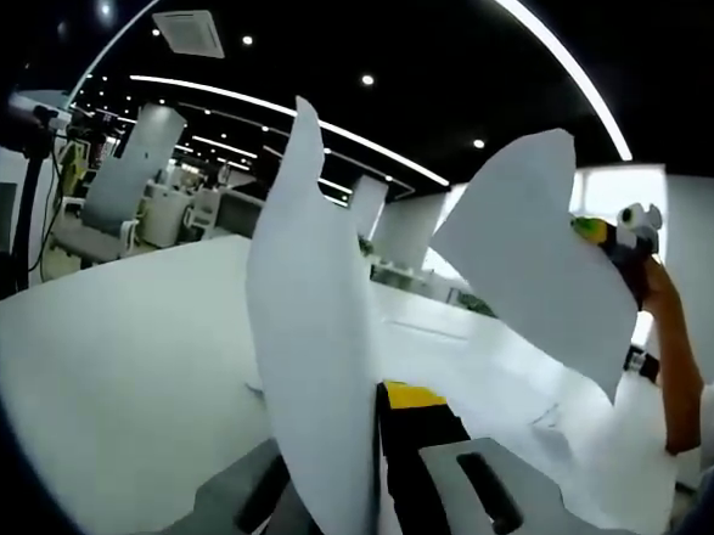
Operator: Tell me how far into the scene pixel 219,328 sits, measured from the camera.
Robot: Approx. 8.5 in.
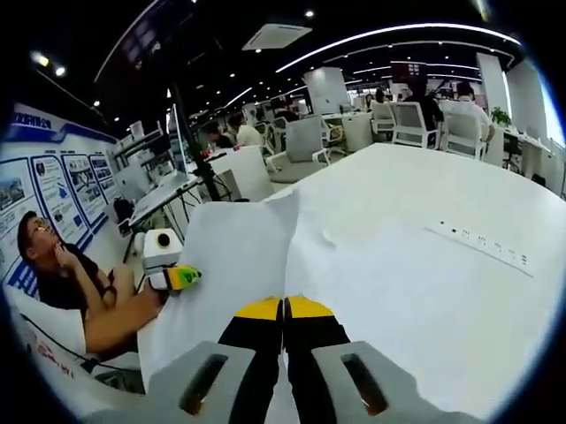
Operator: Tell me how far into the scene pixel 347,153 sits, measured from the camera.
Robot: Approx. 137.5 in.
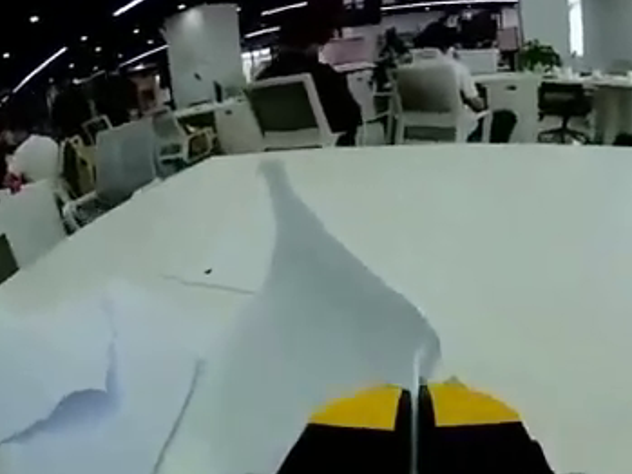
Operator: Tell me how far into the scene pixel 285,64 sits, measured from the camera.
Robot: Approx. 69.1 in.
